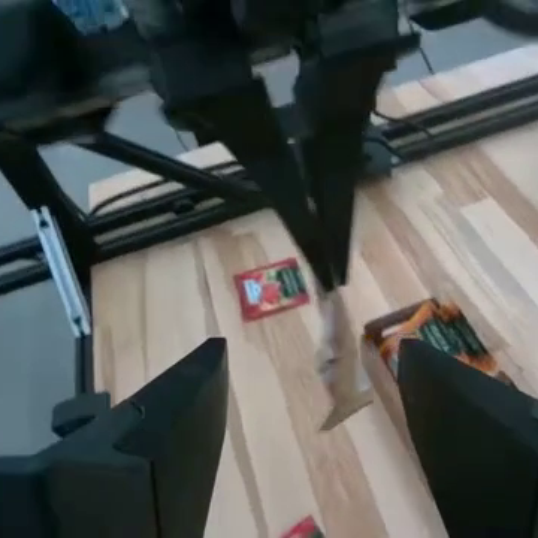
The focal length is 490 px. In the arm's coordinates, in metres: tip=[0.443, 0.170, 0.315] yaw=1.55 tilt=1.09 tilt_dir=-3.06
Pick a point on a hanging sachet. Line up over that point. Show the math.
Hanging sachet: at (341, 366)
Where the gripper would land: below the picture
Offset right in the picture ≈ 0.006 m
Offset up in the picture ≈ 0.023 m
Picture right, in the arm's axes = (cos(yaw), sin(yaw)) = (cos(1.55), sin(1.55)) = (0.021, 1.000)
Picture up, in the arm's axes = (-sin(yaw), cos(yaw)) = (-1.000, 0.021)
Move = offset right × picture right + offset up × picture up = 0.006 × (0.021, 1.000) + 0.023 × (-1.000, 0.021) = (-0.023, 0.006) m
New position = tip + move = (0.443, 0.170) + (-0.023, 0.006) = (0.420, 0.176) m
Distance to move = √((-0.023)² + 0.006²) = 0.024 m
Lined up already (within 0.02 m)? 0.024 ≥ 0.02, so no
